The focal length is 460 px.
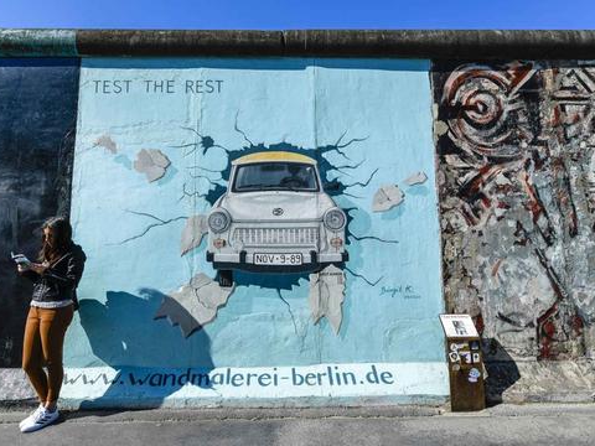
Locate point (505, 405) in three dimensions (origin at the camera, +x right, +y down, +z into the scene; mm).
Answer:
(1925, 1699, 4316)

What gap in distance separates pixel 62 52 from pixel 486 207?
16.1ft

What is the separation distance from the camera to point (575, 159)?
5.07 metres

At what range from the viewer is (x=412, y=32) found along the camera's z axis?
5.16 m

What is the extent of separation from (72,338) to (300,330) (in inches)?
90.2

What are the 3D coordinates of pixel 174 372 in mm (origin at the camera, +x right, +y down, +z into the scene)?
(-1226, 1482, 4479)

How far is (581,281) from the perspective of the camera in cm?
489

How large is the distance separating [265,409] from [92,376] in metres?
1.74

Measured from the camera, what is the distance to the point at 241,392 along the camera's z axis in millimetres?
4388

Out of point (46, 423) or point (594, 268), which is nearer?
point (46, 423)

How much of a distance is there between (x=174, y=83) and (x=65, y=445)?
144 inches

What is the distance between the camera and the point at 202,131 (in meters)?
4.93

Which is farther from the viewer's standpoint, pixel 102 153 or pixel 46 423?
pixel 102 153

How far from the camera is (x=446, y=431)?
378 centimetres

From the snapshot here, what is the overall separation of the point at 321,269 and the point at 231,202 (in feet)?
3.87

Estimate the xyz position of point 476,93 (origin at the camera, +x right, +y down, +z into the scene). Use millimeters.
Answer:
(1988, -1441, 5155)

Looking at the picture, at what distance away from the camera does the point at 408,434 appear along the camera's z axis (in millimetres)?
3751

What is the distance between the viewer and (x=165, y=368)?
4495 millimetres

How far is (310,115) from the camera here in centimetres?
502

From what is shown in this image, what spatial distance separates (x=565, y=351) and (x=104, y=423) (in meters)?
4.53
